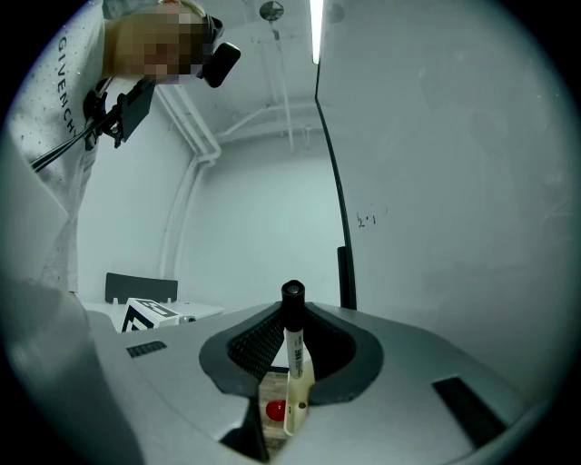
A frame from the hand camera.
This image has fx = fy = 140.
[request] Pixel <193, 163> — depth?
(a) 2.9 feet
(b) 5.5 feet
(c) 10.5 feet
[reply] (b)
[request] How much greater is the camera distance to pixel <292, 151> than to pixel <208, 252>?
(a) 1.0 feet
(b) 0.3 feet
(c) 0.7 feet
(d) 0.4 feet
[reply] (a)
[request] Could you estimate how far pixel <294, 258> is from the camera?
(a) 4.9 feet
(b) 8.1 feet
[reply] (a)
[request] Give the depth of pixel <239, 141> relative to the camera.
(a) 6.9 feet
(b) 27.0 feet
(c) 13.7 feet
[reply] (a)
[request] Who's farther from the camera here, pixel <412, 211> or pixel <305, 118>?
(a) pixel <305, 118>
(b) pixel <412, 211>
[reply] (a)
